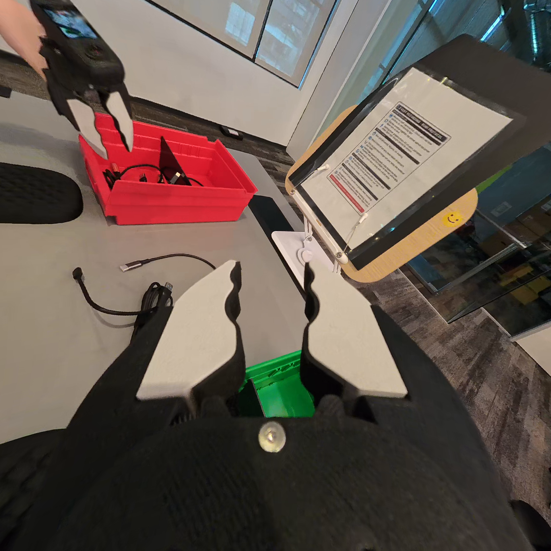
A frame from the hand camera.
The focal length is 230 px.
point column 512, row 384 depth estimate - 2.20 meters
deeper object, the green bin at column 277, row 387 vs the grey table at column 53, row 343 - the green bin
farther of the silver plug at column 131, row 265 and point column 20, row 305 - the silver plug at column 131, row 265
camera range to the stand at column 396, row 167 - 0.42 meters
